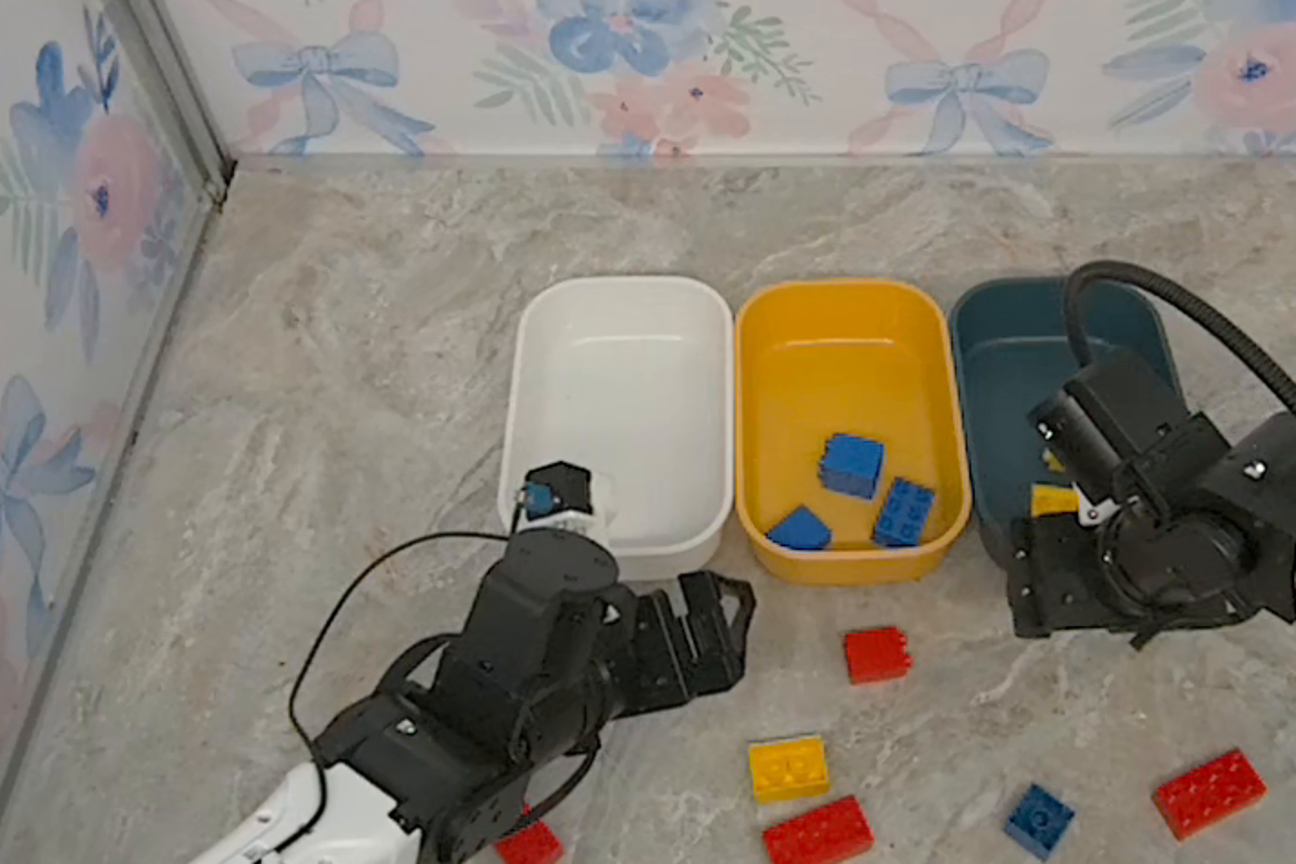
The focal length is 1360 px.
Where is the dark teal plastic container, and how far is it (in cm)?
(1021, 340), 109.4 cm
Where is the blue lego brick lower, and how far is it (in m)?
(852, 465), 1.012 m
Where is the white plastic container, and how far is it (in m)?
(630, 376), 1.093 m
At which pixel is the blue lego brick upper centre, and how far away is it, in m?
(906, 509), 0.986 m
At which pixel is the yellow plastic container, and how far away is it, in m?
(881, 362), 1.081 m
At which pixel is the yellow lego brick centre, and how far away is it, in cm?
(794, 770), 88.4 cm
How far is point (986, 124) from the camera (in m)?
1.252
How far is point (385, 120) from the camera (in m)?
1.232
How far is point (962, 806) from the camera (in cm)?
87.3
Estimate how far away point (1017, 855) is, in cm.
84.8
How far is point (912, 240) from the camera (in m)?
1.180
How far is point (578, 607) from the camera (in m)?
0.646
